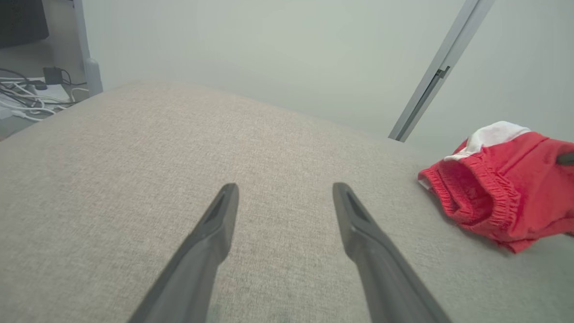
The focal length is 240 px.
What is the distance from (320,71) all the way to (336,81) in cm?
5.3

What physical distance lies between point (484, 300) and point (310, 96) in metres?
0.626

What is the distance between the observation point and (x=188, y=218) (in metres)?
0.193

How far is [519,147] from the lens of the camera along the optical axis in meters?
0.275

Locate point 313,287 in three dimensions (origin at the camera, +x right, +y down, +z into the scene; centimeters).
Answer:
(2.0, 9.3, 17.1)

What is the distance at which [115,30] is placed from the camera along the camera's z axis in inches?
26.16

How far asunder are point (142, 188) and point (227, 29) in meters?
0.578

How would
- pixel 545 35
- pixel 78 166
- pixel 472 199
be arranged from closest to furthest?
pixel 78 166
pixel 472 199
pixel 545 35

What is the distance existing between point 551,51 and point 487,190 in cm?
71.2

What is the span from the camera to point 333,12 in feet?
2.006

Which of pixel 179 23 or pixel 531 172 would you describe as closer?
pixel 531 172

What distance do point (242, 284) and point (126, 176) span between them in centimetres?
14.6

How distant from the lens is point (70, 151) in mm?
229

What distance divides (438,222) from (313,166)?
157 mm

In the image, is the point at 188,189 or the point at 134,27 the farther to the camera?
the point at 134,27

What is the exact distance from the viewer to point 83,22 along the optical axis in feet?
2.152

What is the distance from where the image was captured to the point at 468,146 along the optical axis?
0.294 m

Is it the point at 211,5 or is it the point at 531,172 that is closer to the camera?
the point at 531,172

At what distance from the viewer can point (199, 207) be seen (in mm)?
205

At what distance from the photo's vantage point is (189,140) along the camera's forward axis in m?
0.283

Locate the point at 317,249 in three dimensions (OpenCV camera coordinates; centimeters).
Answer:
(2.6, 7.4, 19.8)

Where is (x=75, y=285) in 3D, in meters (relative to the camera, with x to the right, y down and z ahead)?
(-0.130, 0.076, 0.138)

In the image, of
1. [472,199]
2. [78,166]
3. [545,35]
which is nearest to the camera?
[78,166]
